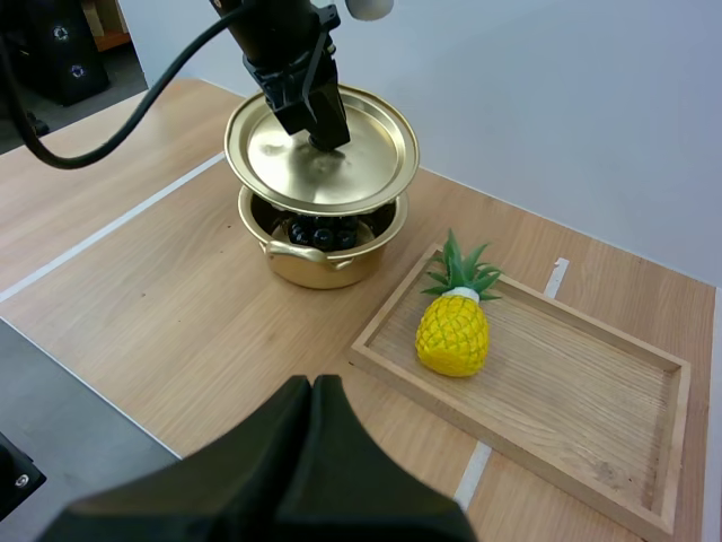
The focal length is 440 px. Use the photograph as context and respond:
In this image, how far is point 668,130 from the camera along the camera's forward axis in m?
0.416

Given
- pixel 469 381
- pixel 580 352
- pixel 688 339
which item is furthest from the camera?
pixel 688 339

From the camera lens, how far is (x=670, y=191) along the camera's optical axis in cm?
44.8

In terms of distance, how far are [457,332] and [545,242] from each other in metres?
0.238

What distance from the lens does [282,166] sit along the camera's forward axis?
14.70 inches

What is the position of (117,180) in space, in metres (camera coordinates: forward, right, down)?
(0.540, -0.309, -0.118)

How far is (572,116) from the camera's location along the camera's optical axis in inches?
17.90

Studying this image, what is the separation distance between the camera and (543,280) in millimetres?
473

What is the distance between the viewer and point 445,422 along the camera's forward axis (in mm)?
359

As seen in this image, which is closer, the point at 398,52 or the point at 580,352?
the point at 580,352

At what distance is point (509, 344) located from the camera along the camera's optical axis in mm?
404

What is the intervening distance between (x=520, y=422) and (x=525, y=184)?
0.983ft

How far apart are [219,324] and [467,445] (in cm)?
24.4

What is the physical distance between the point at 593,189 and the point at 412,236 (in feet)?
0.693

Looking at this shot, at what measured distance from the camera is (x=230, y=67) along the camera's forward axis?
2.204 ft

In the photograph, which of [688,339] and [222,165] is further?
[222,165]

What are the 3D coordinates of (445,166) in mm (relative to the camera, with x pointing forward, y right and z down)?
(578, 104, -144)

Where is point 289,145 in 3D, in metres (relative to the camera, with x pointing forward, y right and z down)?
(0.386, -0.068, -0.115)

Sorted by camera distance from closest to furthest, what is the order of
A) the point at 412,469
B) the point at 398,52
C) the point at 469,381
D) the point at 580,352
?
the point at 412,469 < the point at 469,381 < the point at 580,352 < the point at 398,52

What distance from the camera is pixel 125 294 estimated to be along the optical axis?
425mm

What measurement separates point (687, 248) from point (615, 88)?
7.74 inches

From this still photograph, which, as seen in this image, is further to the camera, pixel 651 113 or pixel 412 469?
pixel 651 113

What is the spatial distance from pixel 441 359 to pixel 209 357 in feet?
0.663
